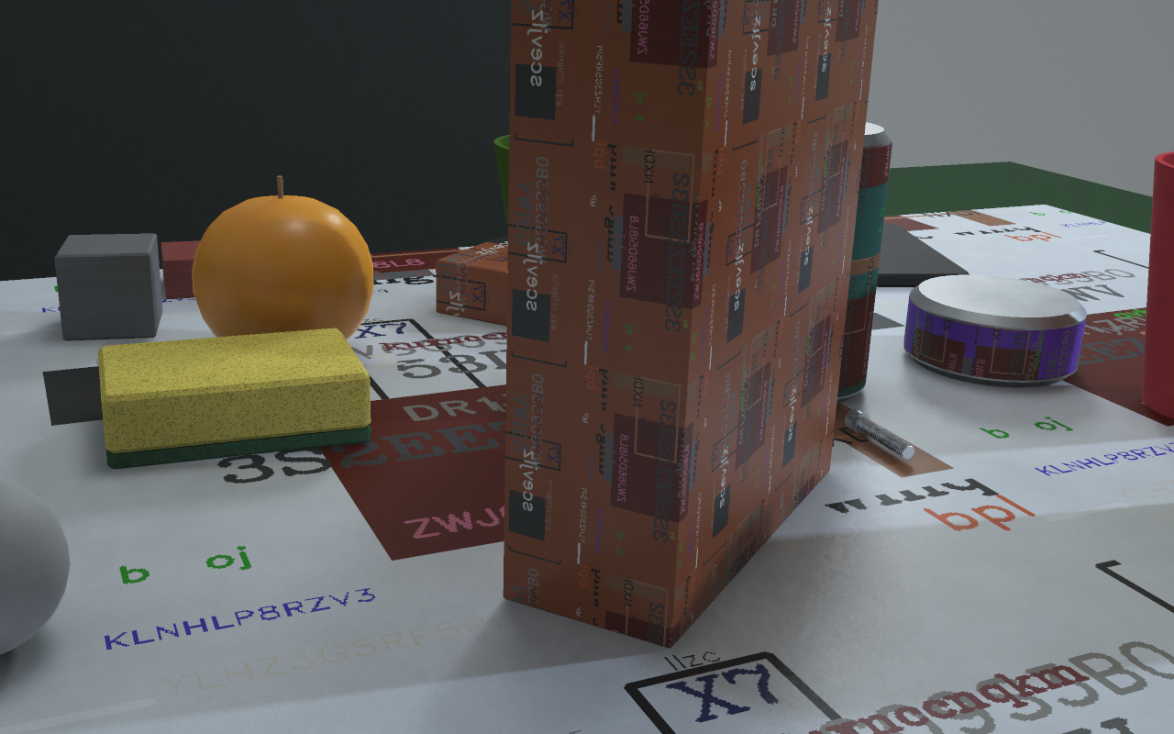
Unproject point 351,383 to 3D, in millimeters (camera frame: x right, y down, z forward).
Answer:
(-94, 7, 512)

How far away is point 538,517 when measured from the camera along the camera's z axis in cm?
38.9

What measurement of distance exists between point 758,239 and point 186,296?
0.424m

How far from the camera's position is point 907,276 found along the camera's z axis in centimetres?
77.8

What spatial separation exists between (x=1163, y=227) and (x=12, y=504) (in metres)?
0.473

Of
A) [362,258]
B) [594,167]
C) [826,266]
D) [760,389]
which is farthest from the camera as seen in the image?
[362,258]

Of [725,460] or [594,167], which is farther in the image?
[725,460]

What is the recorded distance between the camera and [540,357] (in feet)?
1.224

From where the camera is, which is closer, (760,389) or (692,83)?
(692,83)

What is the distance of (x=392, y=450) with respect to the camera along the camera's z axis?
516 millimetres

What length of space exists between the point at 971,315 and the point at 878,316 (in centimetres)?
11.3

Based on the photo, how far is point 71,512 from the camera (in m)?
0.453

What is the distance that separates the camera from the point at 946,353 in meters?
0.617

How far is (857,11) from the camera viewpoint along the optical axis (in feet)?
1.412

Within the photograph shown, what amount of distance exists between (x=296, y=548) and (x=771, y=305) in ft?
0.586

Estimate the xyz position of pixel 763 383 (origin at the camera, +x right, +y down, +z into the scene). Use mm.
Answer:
(57, 5, 413)

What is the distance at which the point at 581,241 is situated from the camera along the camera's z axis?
35.6 centimetres
